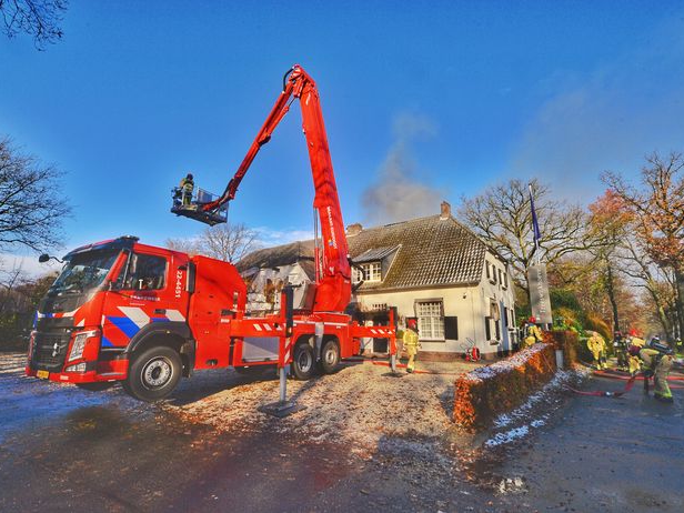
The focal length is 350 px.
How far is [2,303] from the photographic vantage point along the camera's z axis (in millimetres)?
35485

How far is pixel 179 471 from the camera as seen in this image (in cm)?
413

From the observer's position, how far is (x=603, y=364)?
1489 centimetres

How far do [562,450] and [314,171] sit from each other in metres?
8.64

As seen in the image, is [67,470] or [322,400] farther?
[322,400]

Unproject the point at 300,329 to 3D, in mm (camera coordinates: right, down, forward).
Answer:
(-1064, 1865, 9049)

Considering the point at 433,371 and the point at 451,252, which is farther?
the point at 451,252

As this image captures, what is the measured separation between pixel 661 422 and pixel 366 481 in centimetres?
634

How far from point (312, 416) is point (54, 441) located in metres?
3.86

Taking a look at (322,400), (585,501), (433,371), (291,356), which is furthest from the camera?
(433,371)

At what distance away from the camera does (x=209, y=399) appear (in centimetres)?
784

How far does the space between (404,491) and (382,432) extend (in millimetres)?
1954

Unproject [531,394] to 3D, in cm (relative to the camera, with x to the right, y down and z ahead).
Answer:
(459, 335, 850)

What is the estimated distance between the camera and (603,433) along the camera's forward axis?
19.2 feet

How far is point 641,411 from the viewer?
24.3ft

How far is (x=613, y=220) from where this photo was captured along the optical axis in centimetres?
2370

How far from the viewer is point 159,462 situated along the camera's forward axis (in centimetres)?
441

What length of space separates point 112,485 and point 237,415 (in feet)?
9.23

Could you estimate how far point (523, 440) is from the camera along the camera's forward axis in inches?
214

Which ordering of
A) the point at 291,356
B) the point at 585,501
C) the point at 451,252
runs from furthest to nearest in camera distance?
the point at 451,252, the point at 291,356, the point at 585,501

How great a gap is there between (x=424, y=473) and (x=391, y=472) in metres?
0.39

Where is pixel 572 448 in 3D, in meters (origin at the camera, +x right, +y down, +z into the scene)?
(3.34, 2.77, 5.08)

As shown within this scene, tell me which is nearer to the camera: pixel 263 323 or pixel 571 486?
pixel 571 486
